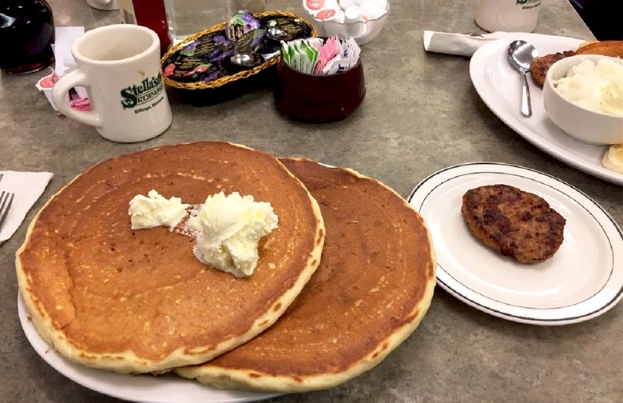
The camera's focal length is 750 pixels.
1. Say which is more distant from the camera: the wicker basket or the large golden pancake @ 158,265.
The wicker basket.
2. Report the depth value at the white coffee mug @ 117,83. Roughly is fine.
67 centimeters.
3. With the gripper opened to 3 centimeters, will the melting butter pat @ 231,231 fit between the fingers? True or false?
False.
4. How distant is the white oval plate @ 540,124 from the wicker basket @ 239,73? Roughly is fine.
30 centimeters.
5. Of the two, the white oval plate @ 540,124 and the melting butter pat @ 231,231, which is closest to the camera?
The melting butter pat.
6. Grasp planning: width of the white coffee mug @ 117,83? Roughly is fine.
10 centimeters.
